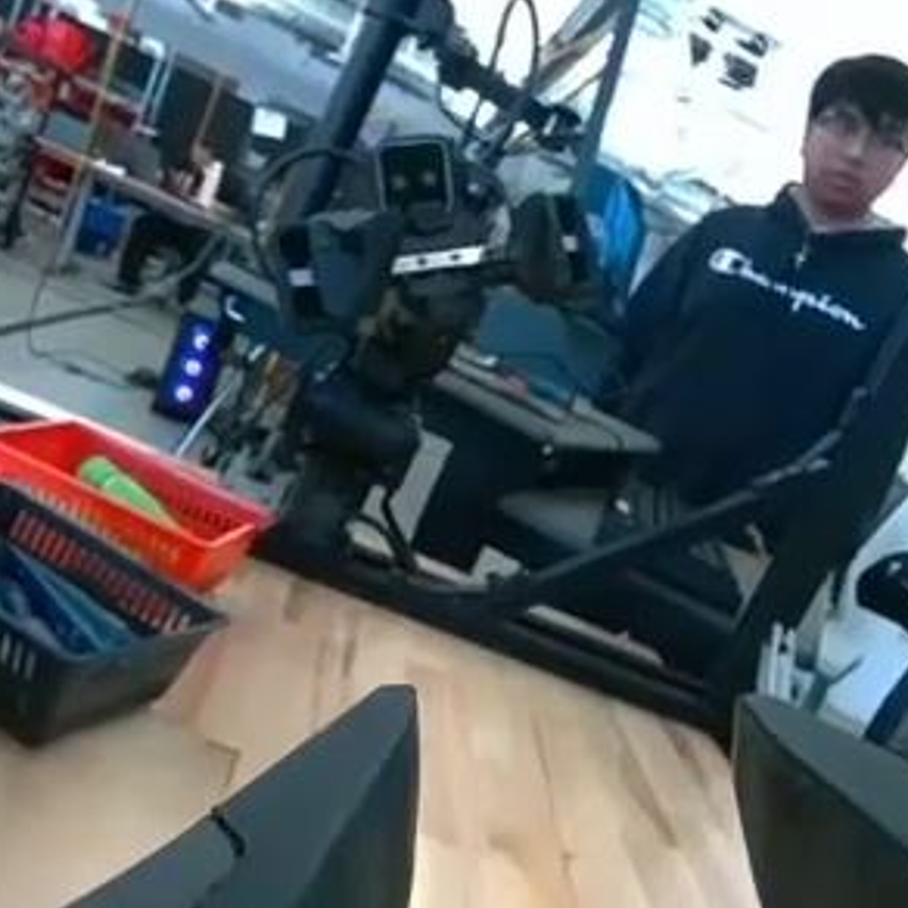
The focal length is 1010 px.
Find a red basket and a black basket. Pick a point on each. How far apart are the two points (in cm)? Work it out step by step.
Red basket: pixel (32, 452), depth ≈ 71.7 cm
Black basket: pixel (38, 688), depth ≈ 47.6 cm
Gap in the image plane ≈ 17.8 cm
Depth gap = 71.7 − 47.6 = 24.1 cm
Distance = √(gap in the image plane² + depth gap²) = √(17.8² + 24.1²) = 30.0 cm
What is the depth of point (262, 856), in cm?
6.9
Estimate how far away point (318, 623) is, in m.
0.79
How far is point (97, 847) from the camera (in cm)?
44.6
